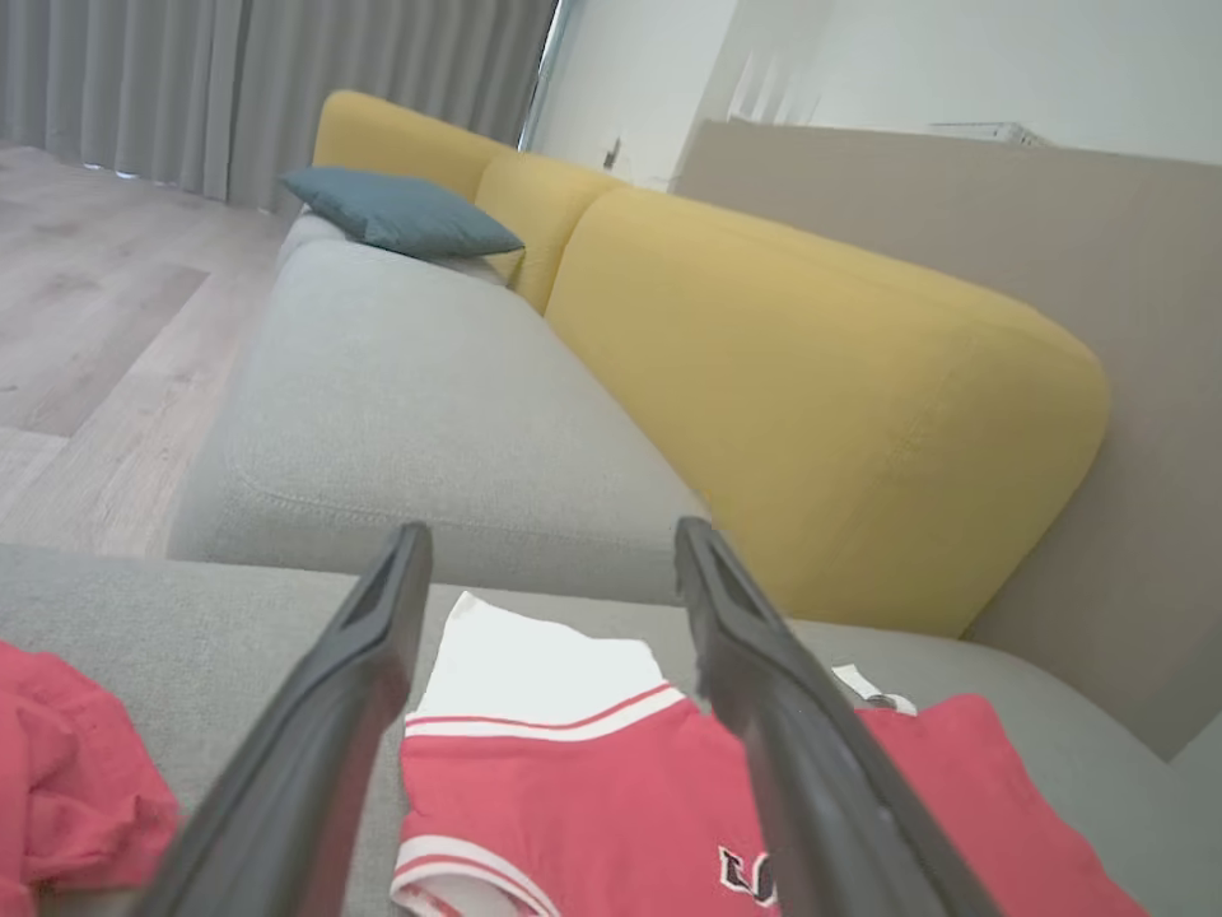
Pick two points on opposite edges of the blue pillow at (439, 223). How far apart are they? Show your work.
Actual size ≈ 62.6 cm
Endpoints: (286, 185), (522, 244)
Size in pixels = √((522 − 286)² + (244 − 185)²) = 243 px
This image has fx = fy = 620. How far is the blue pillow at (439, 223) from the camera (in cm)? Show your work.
Distance = focal length × actual size / size in pixels = 620 × 62.6 / 243 = 159.7 cm
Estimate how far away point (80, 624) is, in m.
0.299
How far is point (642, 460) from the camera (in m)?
0.784
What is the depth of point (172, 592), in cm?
33.9
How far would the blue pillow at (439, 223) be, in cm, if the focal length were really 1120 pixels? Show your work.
Distance = focal length × actual size / size in pixels = 1120 × 62.6 / 243 = 288.5 cm
